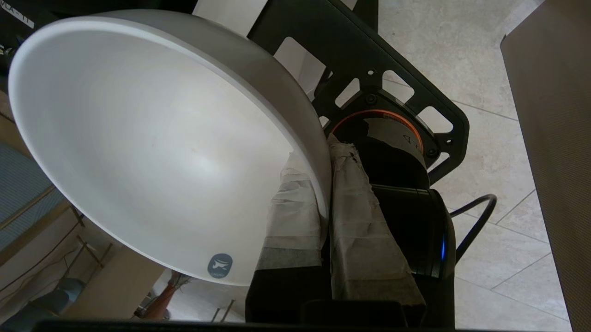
The range from the camera to the spot at (560, 317) is 0.995 meters.
The spot at (526, 76) is at a depth of 0.398 meters.
The actual distance between the spot at (467, 311) and the spot at (347, 28) is close to 1.326 meters.
The spot at (526, 76) and the spot at (557, 121) are 0.125 meters apart.
